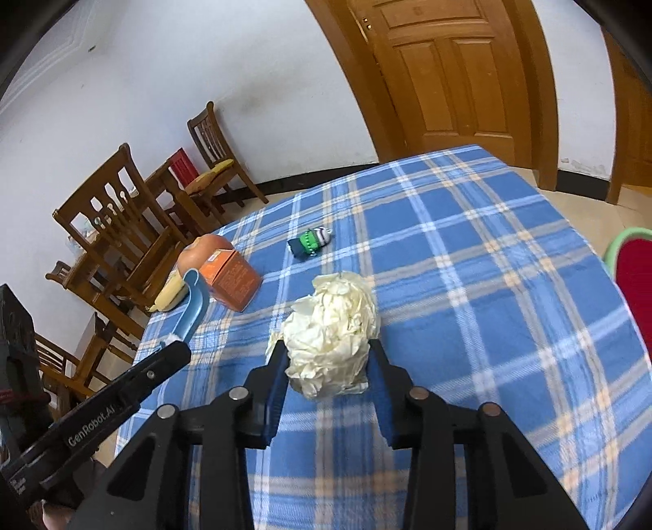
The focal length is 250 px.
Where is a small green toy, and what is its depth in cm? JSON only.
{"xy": [311, 241], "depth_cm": 25.0}
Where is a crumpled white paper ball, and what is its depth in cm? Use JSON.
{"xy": [332, 330], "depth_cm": 11.2}
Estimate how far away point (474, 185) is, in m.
0.231
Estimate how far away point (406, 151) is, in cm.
129.8
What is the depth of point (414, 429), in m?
0.064
